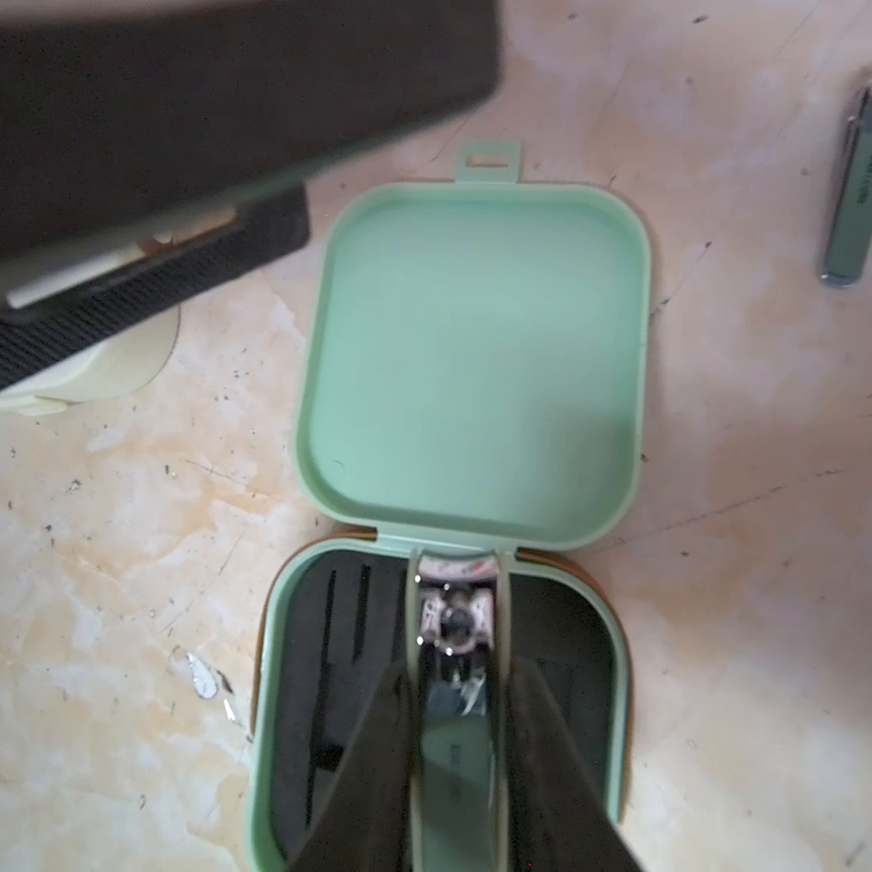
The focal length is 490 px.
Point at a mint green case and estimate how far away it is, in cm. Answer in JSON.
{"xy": [471, 407], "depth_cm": 16.4}
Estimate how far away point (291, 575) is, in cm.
16.2
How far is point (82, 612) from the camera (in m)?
0.183
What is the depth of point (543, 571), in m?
0.150
